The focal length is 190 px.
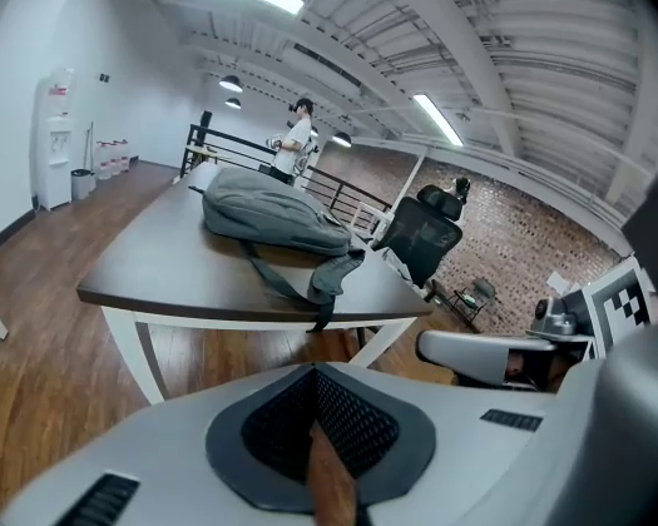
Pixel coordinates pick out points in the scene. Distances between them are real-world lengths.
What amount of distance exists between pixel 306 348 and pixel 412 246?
103.1 cm

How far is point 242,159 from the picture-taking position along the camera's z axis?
319.9 cm

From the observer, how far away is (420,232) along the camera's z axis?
132.3cm

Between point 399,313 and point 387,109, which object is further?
point 387,109

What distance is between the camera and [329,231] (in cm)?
51.0

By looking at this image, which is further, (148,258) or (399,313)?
(399,313)

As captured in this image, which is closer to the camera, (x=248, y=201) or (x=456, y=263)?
(x=248, y=201)

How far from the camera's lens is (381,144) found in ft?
15.275

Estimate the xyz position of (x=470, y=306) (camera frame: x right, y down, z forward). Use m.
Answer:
(2.106, 0.635, 2.440)

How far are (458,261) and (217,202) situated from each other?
3750mm

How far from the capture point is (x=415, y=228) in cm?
133.4

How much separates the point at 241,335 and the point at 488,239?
372.1cm

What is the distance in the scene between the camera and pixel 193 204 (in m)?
0.431

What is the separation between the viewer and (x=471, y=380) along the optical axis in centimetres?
10.5

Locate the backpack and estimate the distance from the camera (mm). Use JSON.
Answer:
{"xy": [273, 212], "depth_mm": 397}

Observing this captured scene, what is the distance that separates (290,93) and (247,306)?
6.037m

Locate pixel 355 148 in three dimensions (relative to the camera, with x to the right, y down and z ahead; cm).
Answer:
(88.2, -367.0, 551.3)

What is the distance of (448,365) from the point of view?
0.395ft
